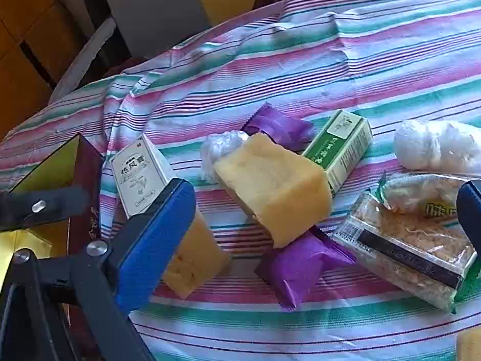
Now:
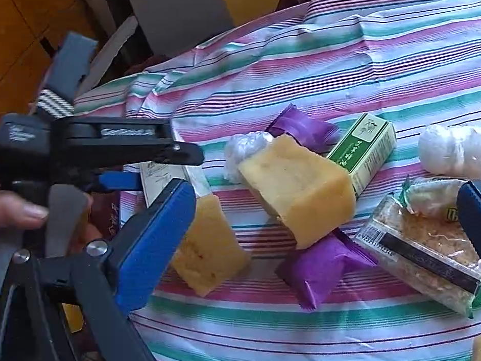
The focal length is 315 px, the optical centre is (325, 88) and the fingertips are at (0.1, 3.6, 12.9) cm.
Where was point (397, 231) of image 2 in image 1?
[375, 228]
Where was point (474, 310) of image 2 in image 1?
[456, 305]
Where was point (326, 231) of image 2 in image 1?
[303, 229]
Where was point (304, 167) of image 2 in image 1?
[279, 165]
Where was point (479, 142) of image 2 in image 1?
[455, 136]
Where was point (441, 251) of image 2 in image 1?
[421, 247]
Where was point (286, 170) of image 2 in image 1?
[261, 169]
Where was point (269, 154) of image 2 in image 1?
[245, 153]
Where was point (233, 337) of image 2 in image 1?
[216, 338]
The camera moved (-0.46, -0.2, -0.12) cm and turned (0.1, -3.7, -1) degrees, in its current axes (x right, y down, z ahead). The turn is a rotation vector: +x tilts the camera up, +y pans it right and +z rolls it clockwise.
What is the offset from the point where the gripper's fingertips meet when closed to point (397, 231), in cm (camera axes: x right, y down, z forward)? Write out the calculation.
In image 1: (375, 228)
Lens distortion: too large to triangulate
Depth ≈ 19.6 cm
Right of the camera ≈ 4.9 cm
Down from the camera ≈ 9.8 cm
Offset = (right, down, depth) - fingertips = (4.9, 9.8, 19.6) - (0.1, 3.6, 12.9) = (4.8, 6.2, 6.7) cm
Between the fingers? no
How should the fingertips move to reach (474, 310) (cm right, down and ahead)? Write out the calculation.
In image 1: (456, 305)
Lens distortion: too large to triangulate
Depth ≈ 15.0 cm
Right of the camera ≈ 9.7 cm
Down from the camera ≈ 14.5 cm
Offset = (right, down, depth) - fingertips = (9.7, 14.5, 15.0) - (0.1, 3.6, 12.9) = (9.6, 10.9, 2.1) cm
Between the fingers? no
